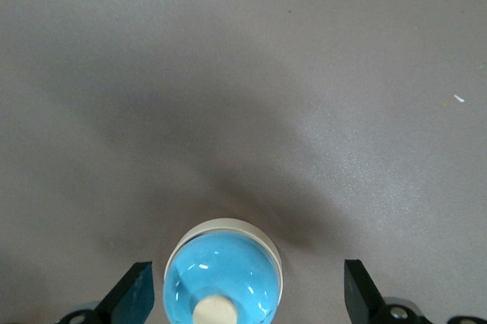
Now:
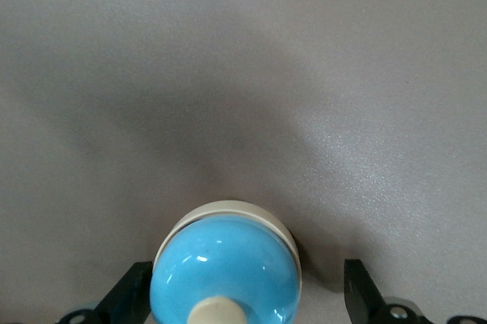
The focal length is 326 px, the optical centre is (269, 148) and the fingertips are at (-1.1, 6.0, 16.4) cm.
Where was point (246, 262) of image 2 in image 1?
[237, 268]
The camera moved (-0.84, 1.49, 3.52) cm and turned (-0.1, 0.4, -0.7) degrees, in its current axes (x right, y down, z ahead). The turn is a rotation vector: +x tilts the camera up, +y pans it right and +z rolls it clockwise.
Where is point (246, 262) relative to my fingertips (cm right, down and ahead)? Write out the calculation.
Match in image 1: (237, 268)
Lens distortion: small
Without the rotation = (237, 268) rotated by (0.1, -0.4, 0.7) degrees = (233, 267)
Shift in x = 233 - 246 = -13 px
Pixels from centre = 233 - 269 = -36 px
Depth = (focal length * move right - pixels from centre * move ahead) / shift = (326 * (-0.84) - (-36) * 3.52) / (-13) = (-273.84 - (-126.72)) / (-13) = -147.12 / (-13) = 11.3 cm
Right of the camera = (x - centre x) * depth / focal length = (246 - 269) * 11.3 / 326 = -0.8 cm
Down from the camera = (y - centre y) * depth / focal length = (262 - 148) * 11.3 / 326 = 4.0 cm
Offset = (right, down, depth) - fingertips = (-0.8, 4.0, 11.3) - (-1.1, 6.0, 16.4) = (0.3, -2.0, -5.1) cm
Would the fingertips close on that exact spot? no
